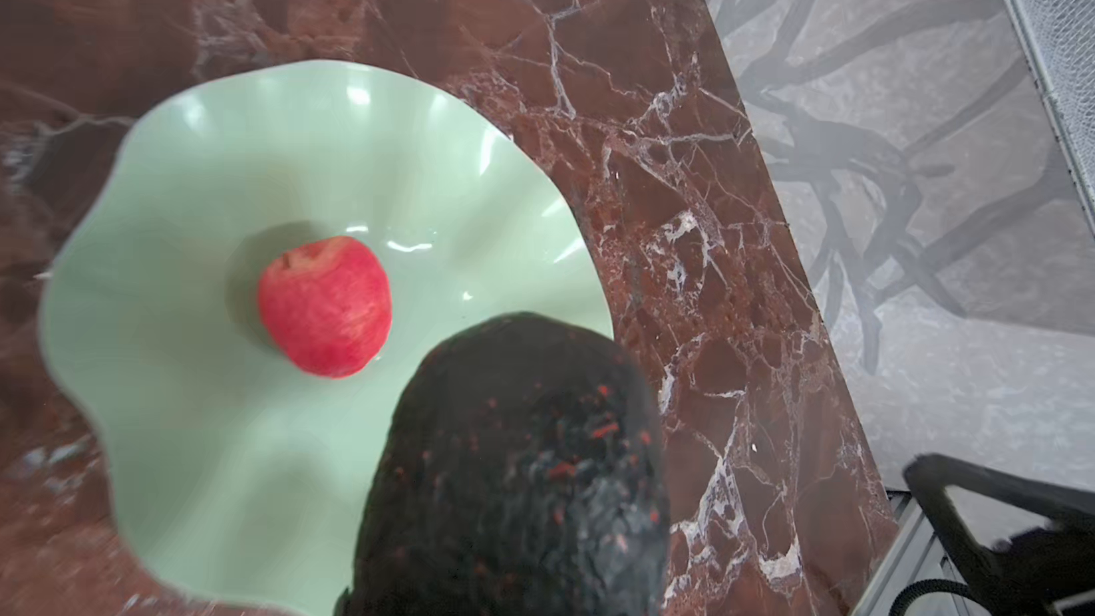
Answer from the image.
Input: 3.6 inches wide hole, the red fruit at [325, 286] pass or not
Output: Yes.
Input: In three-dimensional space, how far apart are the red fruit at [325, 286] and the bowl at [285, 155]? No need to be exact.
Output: Around 2 inches.
